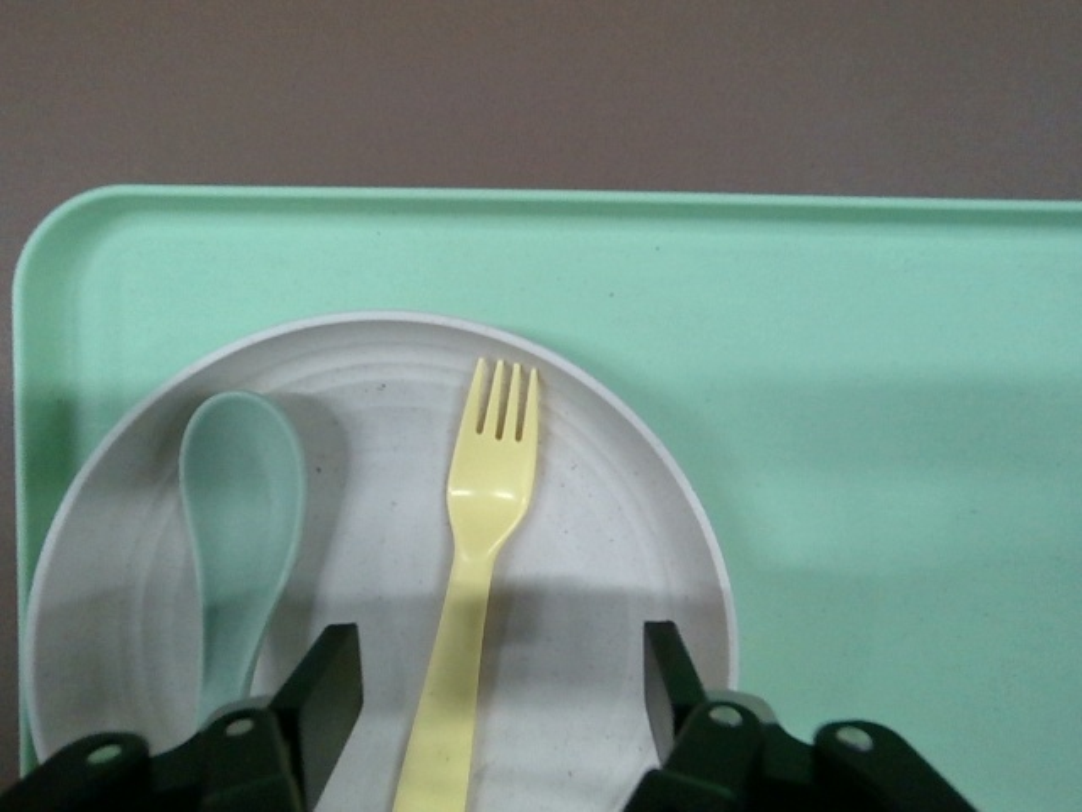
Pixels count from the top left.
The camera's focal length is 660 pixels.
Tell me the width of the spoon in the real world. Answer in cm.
2.9 cm
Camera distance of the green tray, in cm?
20.9 cm
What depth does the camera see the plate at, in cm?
20.6 cm
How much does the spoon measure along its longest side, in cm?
7.6 cm
